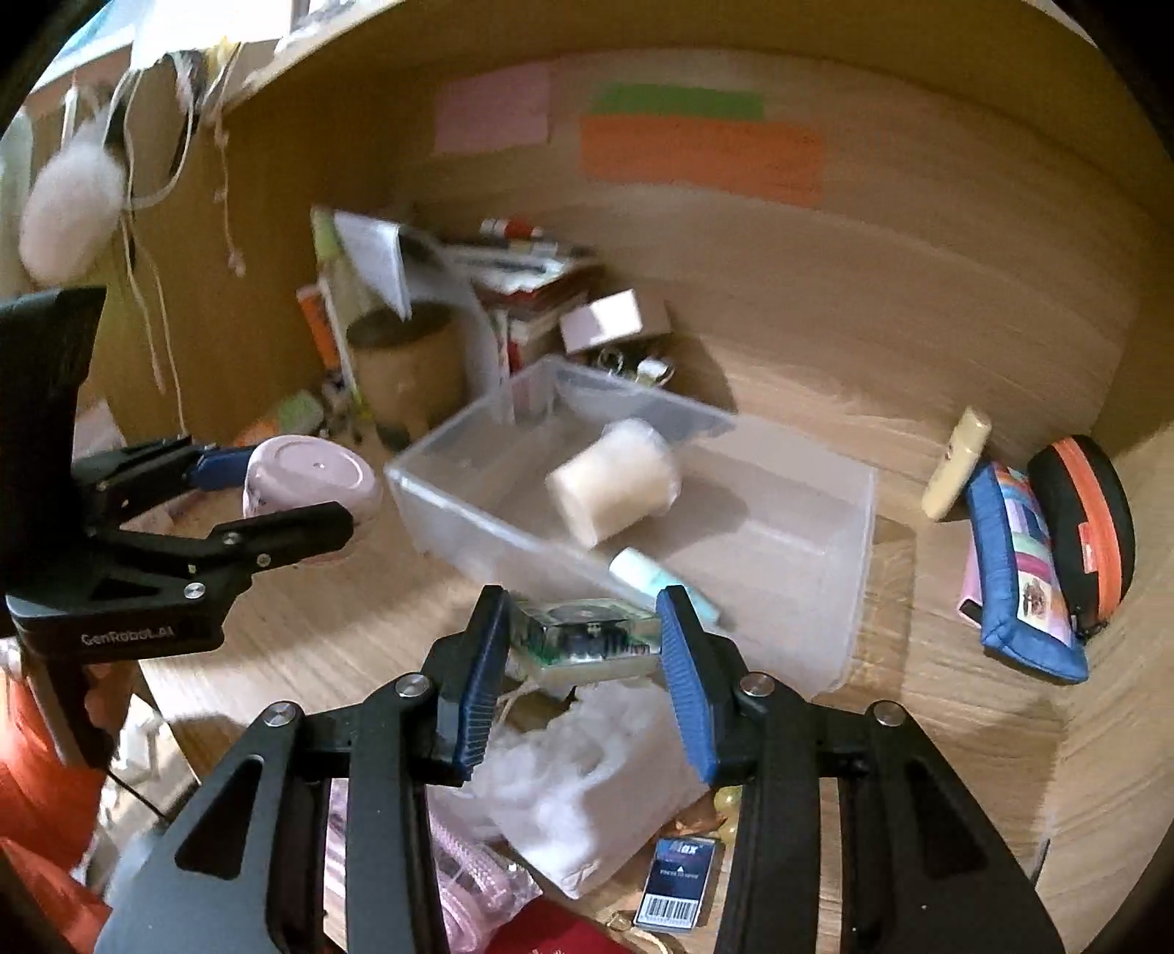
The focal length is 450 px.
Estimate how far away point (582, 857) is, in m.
0.13
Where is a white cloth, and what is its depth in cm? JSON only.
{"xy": [587, 801], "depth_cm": 13.0}
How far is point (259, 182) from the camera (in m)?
0.28
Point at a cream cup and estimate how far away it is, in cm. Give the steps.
Position in the image: (611, 487)
Opposite edges: (556, 509), (672, 450)
Size in the image = sqrt((672 - 556)^2 + (509 - 450)^2) = 130 px
True size ≈ 8.0 cm
Distance from the camera = focal length * true size / size in the image = 450 * 8.0 / 130 = 27.7 cm
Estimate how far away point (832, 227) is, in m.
0.27
